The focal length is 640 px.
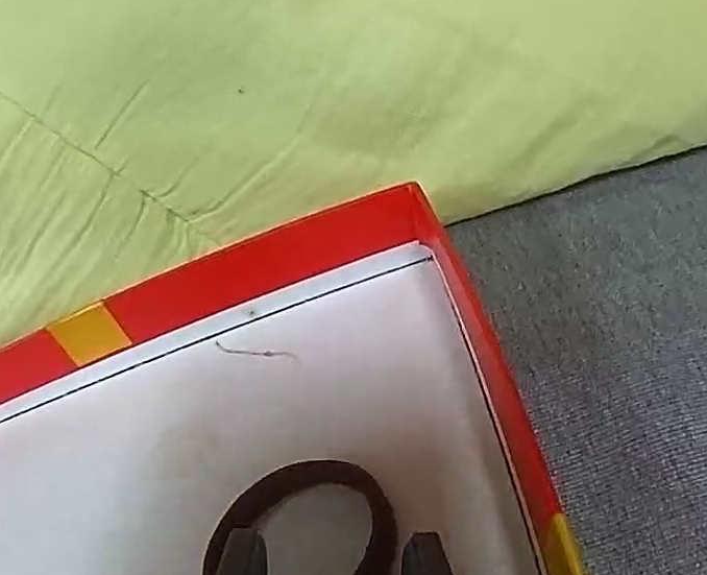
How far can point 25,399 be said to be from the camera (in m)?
0.226

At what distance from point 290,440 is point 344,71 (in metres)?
0.120

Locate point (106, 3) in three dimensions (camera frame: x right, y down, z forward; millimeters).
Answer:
(-88, -107, 207)

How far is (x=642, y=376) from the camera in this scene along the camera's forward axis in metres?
0.160

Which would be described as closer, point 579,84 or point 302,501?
point 302,501

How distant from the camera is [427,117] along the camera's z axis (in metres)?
0.206

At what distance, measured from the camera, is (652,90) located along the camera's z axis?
190 millimetres

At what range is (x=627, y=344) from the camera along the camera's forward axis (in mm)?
169

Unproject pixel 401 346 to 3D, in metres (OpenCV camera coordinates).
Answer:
(0.014, 0.017, 0.186)

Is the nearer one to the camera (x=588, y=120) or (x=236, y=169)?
(x=588, y=120)

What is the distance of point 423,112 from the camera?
20.6 cm

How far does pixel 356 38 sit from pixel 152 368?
0.132 meters

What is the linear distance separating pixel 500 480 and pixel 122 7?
0.655ft

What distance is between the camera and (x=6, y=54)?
20.8 centimetres

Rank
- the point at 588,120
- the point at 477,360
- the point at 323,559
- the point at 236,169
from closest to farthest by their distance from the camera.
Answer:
the point at 323,559 → the point at 477,360 → the point at 588,120 → the point at 236,169

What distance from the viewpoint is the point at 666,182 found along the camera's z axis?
20.8 centimetres

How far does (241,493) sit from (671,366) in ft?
0.404

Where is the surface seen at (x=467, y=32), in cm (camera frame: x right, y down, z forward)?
(3.7, -8.3, 19.3)

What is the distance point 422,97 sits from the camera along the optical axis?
203 millimetres

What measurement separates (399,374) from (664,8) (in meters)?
0.149

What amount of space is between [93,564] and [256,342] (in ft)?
0.288

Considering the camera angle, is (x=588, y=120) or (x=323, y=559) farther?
(x=588, y=120)

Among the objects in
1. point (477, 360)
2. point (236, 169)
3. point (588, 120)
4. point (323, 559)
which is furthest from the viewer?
point (236, 169)
